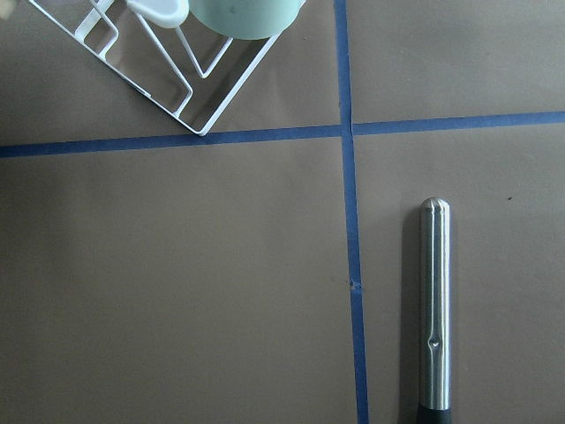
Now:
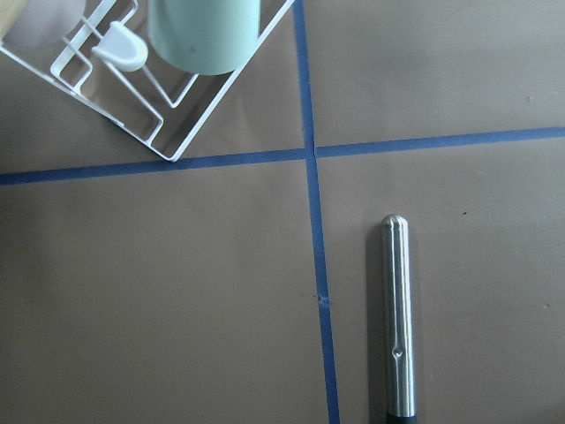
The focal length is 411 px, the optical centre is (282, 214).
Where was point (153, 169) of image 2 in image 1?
[180, 143]
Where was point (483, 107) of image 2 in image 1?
[534, 84]
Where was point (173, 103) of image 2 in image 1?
[204, 73]
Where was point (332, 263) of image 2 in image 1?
[366, 248]
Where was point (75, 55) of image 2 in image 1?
[101, 19]
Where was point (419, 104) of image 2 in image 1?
[466, 80]
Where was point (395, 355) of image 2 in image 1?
[431, 345]
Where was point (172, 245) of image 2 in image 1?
[199, 223]
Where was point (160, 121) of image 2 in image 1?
[189, 92]
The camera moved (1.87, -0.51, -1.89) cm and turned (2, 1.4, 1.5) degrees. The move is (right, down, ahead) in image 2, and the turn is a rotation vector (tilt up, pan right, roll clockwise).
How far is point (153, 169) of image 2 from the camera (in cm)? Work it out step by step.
In image 1: (180, 143)
Lens distortion: small
Corrected for the turn = (180, 143) rotated by (-2, -1.4, -1.5) degrees = (168, 160)
Shift in x = 168 - 153 = 15 px
Pixels from centre = 168 - 282 = -114 px
Depth = (focal length * move right - pixels from centre * move ahead) / shift = (411 * 1.87 - (-114) * (-1.89)) / 15 = (768.57 - 215.46) / 15 = 553.11 / 15 = 36.9 cm
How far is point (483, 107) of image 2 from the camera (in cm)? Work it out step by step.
In image 1: (534, 84)
Lens distortion: small
Corrected for the turn = (534, 84) rotated by (-2, -1.4, -1.5) degrees = (515, 95)
Shift in x = 515 - 483 = 32 px
Pixels from centre = 515 - 282 = 233 px
Depth = (focal length * move right - pixels from centre * move ahead) / shift = (411 * 1.87 - 233 * (-1.89)) / 32 = (768.57 - (-440.37)) / 32 = 1208.94 / 32 = 37.8 cm
